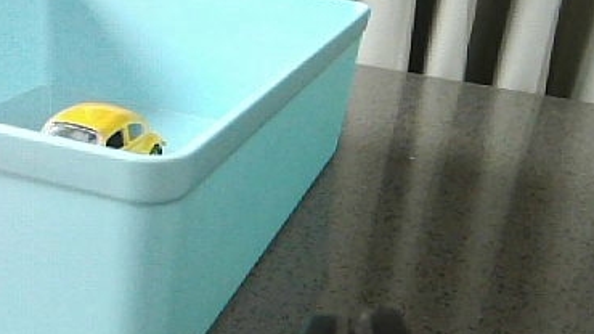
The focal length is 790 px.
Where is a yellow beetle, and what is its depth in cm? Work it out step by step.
Position in the image: (105, 124)
Endpoints: (55, 114), (159, 135)
Size in pixels = sqrt((159 - 55)^2 + (135 - 114)^2) = 106 px
Real size: about 6.0 cm
Depth = focal length * real size / size in pixels = 790 * 6.0 / 106 = 44.7 cm
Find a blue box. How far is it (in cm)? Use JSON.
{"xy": [44, 265], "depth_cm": 24.4}
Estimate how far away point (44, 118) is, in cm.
51.6
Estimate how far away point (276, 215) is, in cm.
39.6
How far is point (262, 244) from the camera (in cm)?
38.1
